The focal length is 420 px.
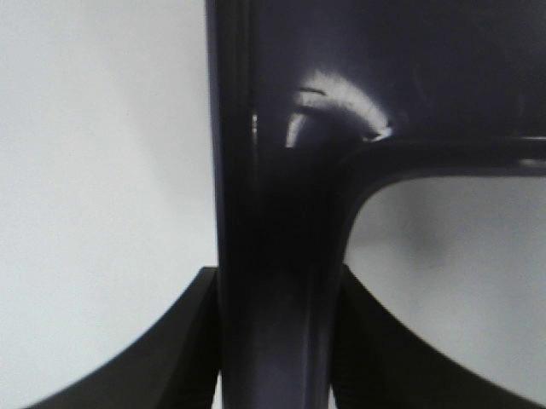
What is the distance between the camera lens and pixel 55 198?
0.200 m

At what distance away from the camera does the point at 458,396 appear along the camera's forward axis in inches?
2.42

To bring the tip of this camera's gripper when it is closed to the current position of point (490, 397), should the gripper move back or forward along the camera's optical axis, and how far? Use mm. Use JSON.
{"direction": "back", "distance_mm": 59}

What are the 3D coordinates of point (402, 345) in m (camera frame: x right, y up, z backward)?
(0.024, -0.030, -0.078)

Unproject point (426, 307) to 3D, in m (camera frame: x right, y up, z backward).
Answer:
(0.063, -0.049, -0.171)

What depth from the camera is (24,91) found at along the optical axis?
179mm

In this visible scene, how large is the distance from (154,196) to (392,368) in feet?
0.447

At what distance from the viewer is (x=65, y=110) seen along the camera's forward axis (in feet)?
0.583

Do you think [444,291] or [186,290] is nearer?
[186,290]

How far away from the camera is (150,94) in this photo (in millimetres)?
164

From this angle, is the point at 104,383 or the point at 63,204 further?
the point at 63,204

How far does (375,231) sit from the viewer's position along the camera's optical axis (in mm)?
163

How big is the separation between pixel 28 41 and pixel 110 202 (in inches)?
2.87

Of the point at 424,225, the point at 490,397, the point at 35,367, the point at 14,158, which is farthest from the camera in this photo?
the point at 35,367

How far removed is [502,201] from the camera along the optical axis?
146mm

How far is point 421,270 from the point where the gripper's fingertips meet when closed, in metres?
0.074

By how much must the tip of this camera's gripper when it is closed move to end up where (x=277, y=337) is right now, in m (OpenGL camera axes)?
(0.002, -0.016, -0.012)

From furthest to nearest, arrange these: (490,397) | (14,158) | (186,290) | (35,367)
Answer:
(35,367)
(14,158)
(186,290)
(490,397)

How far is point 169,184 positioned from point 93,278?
0.076 m

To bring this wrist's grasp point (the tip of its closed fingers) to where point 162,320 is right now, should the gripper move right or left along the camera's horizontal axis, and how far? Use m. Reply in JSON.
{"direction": "left", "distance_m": 0.022}

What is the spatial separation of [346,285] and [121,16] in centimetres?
12.4

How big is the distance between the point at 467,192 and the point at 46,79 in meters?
0.169

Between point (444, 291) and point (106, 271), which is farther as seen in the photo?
point (106, 271)

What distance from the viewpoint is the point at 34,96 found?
17.9 centimetres

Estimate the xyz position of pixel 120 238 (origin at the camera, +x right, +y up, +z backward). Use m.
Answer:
(-0.071, -0.025, -0.199)

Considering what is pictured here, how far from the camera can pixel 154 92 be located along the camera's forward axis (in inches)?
6.43

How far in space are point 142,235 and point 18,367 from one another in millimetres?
152
